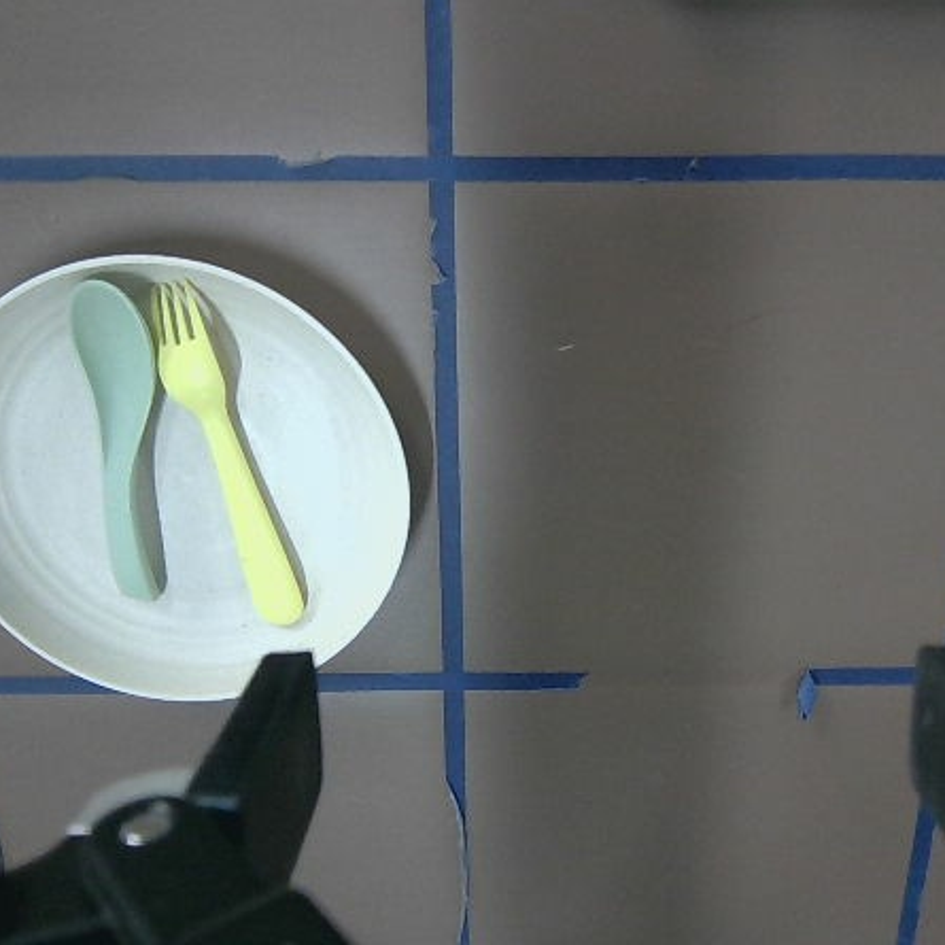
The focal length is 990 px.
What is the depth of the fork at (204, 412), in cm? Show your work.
Real size ≈ 15.7 cm
Opposite edges: (160, 286), (281, 626)
Size in pixels = √((281 − 160)² + (626 − 286)²) = 361 px
Distance = focal length × real size / size in pixels = 990 × 15.7 / 361 = 43.1 cm
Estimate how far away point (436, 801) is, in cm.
49.6
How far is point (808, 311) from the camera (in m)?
0.41
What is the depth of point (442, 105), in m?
0.39
